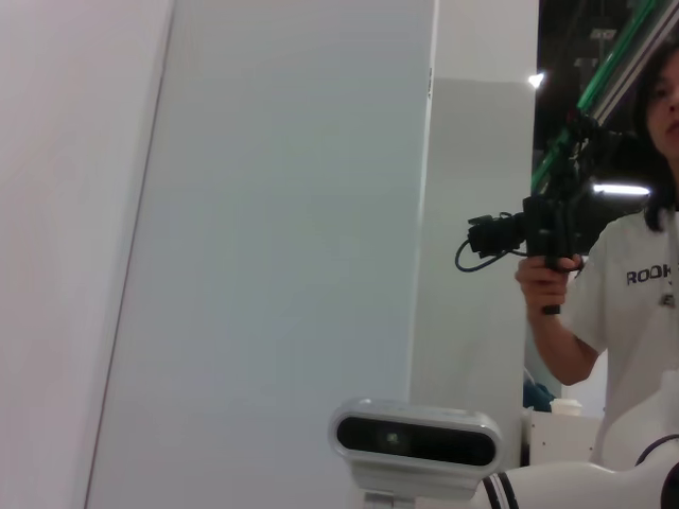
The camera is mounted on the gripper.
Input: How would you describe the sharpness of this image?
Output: Somewhat soft and slightly blurry
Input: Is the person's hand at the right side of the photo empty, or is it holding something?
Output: Holding something
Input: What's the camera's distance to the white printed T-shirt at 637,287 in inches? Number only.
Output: 43.2
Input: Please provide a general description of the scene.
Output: A person with long dark hair and a light printed T-shirt stands at the right edge, gripping a black handheld device with a cable. Large pale panels fill most of the view, and a white device with a dark, rounded front sits at the bottom beside a white arm-like part. Bright lights and a green beam are visible against a dark background at the upper right.
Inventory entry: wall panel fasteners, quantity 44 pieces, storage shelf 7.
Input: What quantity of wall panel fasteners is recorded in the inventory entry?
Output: 44 pieces
